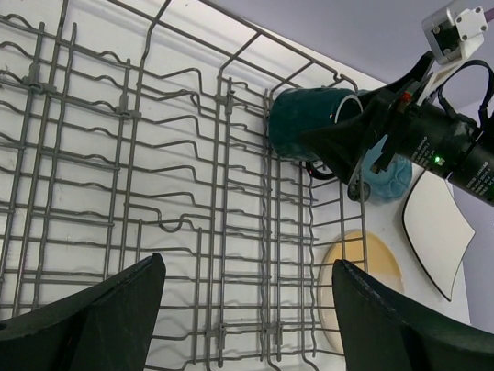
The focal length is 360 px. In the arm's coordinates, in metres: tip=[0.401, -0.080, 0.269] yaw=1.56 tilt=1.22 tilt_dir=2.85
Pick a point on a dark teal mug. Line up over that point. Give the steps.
Dark teal mug: at (300, 110)
Spot straight below the gripper: (99, 290)
Error right in the image ≈ 0.179 m
Error up in the image ≈ 0.213 m
Image right, in the arm's axes = (cos(yaw), sin(yaw)) = (cos(1.56), sin(1.56)) = (0.011, 1.000)
Image up, in the arm's axes = (-sin(yaw), cos(yaw)) = (-1.000, 0.011)
Move = error right · image right + error up · image up = 0.179 · (0.011, 1.000) + 0.213 · (-1.000, 0.011) = (-0.211, 0.181) m
Target = tip + move = (0.401, -0.080) + (-0.211, 0.181) = (0.190, 0.101) m
Distance to move = √((-0.211)² + 0.181²) = 0.278 m
Lined up to begin with (within 0.02 m)? 0.278 ≥ 0.02, so no
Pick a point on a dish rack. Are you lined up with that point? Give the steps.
Dish rack: at (118, 151)
Spot straight below the gripper: (99, 290)
Error right in the image ≈ 0.001 m
Error up in the image ≈ 0.143 m
Image right, in the arm's axes = (cos(yaw), sin(yaw)) = (cos(1.56), sin(1.56)) = (0.011, 1.000)
Image up, in the arm's axes = (-sin(yaw), cos(yaw)) = (-1.000, 0.011)
Move = error right · image right + error up · image up = 0.001 · (0.011, 1.000) + 0.143 · (-1.000, 0.011) = (-0.143, 0.003) m
Target = tip + move = (0.401, -0.080) + (-0.143, 0.003) = (0.258, -0.077) m
Distance to move = √((-0.143)² + 0.003²) = 0.143 m
Lined up (within 0.02 m)? 0.143 ≥ 0.02, so no
